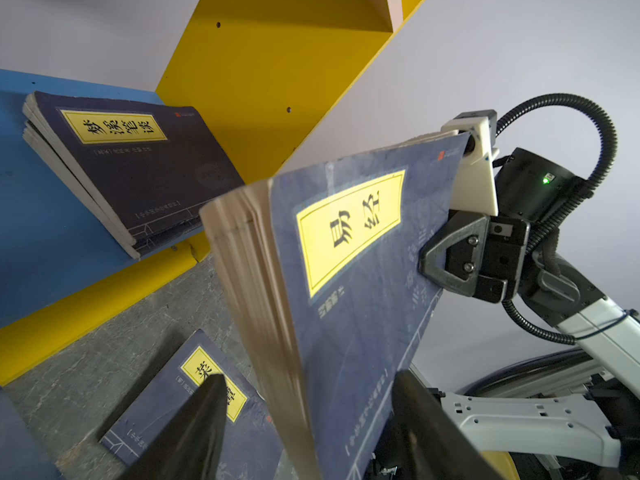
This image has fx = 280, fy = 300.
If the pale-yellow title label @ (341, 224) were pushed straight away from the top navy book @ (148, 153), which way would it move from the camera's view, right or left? Right
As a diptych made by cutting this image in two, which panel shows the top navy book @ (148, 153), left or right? Left
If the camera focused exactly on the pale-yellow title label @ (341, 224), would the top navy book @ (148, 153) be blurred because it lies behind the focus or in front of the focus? Behind the focus
